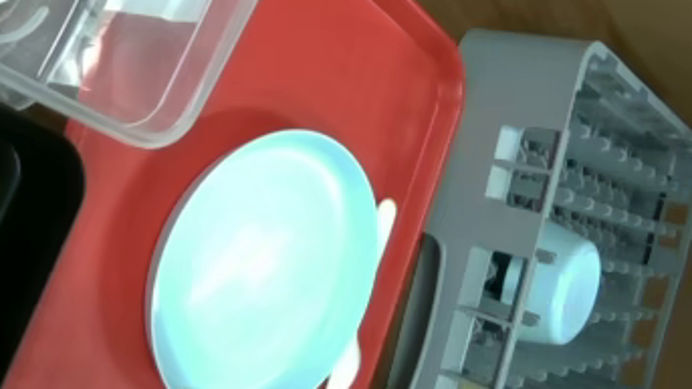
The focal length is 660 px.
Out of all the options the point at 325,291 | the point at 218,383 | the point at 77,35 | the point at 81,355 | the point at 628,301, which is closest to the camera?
the point at 77,35

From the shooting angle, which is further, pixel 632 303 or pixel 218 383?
pixel 632 303

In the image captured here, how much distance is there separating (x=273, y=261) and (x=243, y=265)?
0.080 feet

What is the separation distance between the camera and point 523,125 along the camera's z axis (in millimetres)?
511

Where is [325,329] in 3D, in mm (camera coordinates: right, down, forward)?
(-14, 94, 450)

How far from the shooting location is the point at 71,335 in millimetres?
313

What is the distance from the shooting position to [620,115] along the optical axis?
656mm

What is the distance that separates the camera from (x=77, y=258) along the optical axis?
30.9 centimetres

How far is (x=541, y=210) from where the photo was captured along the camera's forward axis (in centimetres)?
48.5

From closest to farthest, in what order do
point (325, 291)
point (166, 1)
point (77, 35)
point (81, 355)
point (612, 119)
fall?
point (166, 1) < point (77, 35) < point (81, 355) < point (325, 291) < point (612, 119)

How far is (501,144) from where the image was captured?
1.694 ft

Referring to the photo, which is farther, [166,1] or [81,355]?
[81,355]

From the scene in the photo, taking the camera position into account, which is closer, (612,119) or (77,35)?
(77,35)

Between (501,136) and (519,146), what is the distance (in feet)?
0.052

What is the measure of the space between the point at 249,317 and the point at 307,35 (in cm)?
17.6

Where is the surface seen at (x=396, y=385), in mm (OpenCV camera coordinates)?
(39, 149, 506)

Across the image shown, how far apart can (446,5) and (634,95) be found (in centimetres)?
20.6

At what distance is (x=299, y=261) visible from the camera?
1.396 ft

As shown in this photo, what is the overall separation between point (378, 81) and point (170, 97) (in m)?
0.252

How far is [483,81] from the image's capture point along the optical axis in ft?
1.772

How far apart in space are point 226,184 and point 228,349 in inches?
4.13

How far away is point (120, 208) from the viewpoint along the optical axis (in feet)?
1.055

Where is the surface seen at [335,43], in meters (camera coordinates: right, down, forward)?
(-0.007, -0.095, 0.415)
